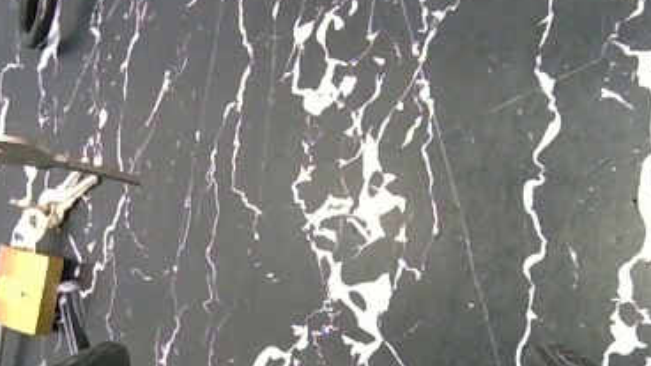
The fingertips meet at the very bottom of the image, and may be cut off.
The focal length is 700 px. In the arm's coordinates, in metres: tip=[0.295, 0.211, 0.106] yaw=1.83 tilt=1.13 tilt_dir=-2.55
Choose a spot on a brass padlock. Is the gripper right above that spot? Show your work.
Brass padlock: at (25, 289)
Going straight down, the gripper lands at: (492, 361)
Offset right in the image ~ -0.234 m
Offset up in the image ~ 0.039 m
Image right, in the arm's axes = (cos(yaw), sin(yaw)) = (cos(1.83), sin(1.83)) = (-0.256, 0.967)
Image up, in the arm's axes = (-sin(yaw), cos(yaw)) = (-0.967, -0.256)
Move = offset right * image right + offset up * image up = -0.234 * (-0.256, 0.967) + 0.039 * (-0.967, -0.256) = (0.022, -0.236) m
New position = tip + move = (0.295, 0.211) + (0.022, -0.236) = (0.317, -0.025) m
Distance to move = sqrt(0.022**2 + (-0.236)**2) = 0.237 m
Lined up (within 0.02 m)? 0.237 >= 0.02, so no
